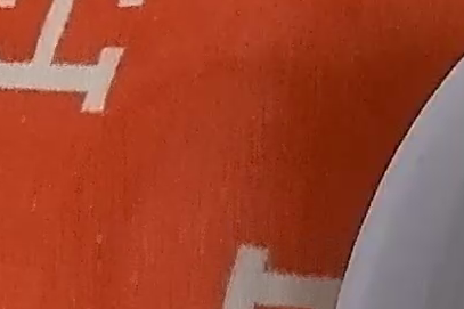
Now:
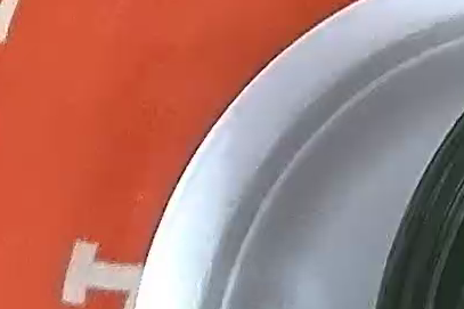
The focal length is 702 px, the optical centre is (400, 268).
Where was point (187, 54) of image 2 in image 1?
[377, 17]
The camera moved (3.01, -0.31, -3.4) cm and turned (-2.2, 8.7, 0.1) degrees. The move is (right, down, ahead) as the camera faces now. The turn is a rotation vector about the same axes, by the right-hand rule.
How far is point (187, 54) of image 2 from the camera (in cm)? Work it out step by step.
In image 1: (377, 17)
Lens distortion: too large to triangulate
Estimated depth ≈ 17.6 cm
